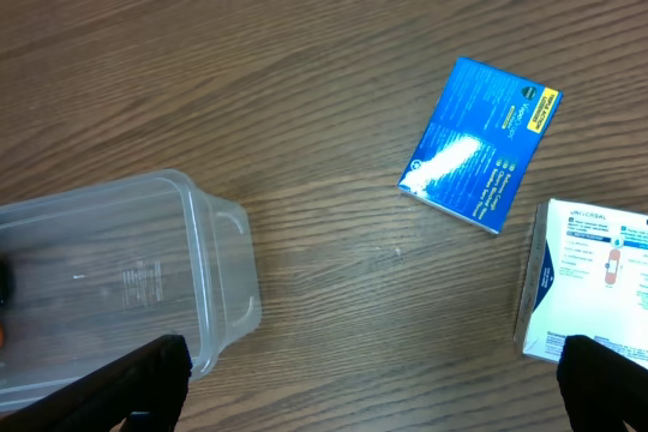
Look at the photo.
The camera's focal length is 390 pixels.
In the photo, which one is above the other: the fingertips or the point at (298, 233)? The point at (298, 233)
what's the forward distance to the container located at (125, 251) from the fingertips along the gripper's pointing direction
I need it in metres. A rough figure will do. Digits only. 0.24
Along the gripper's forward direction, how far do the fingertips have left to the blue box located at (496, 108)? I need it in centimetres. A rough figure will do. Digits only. 22
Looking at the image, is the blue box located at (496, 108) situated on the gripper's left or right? right
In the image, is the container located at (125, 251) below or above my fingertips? Above
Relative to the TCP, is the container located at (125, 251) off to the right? No
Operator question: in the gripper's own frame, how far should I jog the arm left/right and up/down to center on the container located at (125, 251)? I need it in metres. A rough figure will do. 0.23 to the left, 0.11 down
